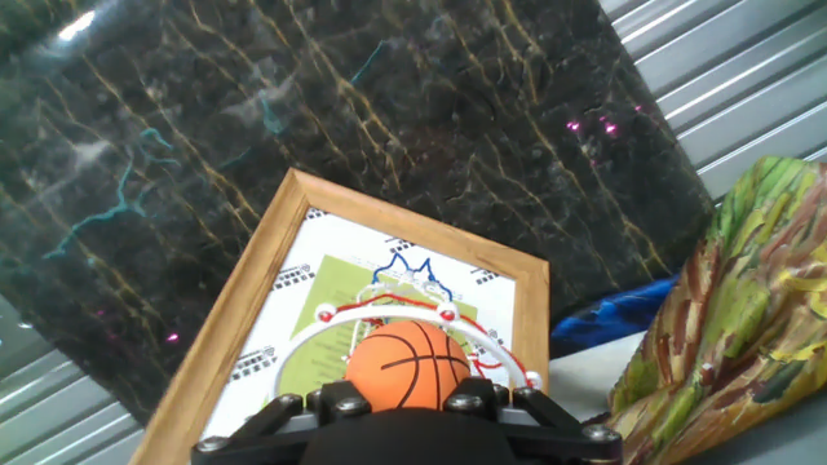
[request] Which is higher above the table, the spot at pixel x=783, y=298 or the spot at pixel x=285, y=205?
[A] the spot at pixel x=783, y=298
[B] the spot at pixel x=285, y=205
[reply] A
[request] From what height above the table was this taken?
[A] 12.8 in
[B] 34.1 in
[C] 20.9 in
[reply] C
